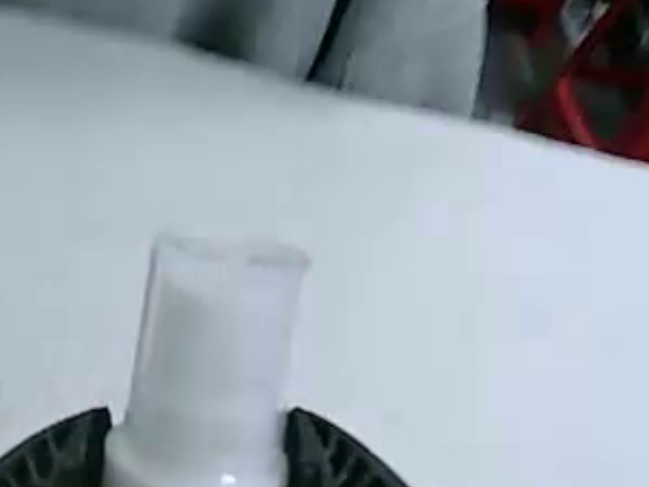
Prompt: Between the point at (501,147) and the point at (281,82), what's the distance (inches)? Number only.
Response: 4.9

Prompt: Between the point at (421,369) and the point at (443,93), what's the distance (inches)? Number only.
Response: 6.4

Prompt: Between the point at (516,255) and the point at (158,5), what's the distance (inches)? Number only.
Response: 8.2

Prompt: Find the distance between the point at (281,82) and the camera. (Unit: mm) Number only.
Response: 524

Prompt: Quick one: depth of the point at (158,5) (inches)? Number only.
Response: 18.1

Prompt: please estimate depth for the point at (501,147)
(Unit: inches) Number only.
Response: 21.5

